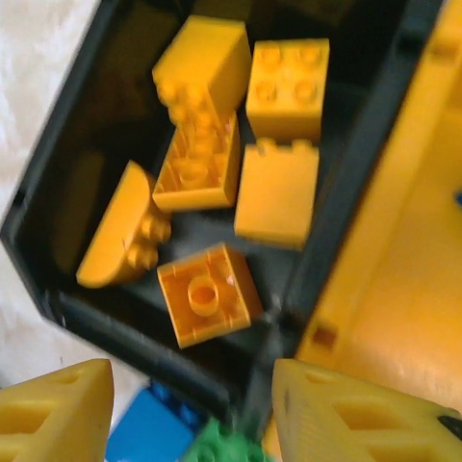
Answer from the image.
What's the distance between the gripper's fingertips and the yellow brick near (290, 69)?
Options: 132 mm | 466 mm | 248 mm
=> 132 mm
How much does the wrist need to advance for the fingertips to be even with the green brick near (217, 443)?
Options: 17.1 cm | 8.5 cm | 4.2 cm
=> 4.2 cm
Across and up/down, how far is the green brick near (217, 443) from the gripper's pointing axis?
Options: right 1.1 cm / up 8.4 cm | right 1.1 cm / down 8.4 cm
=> right 1.1 cm / down 8.4 cm
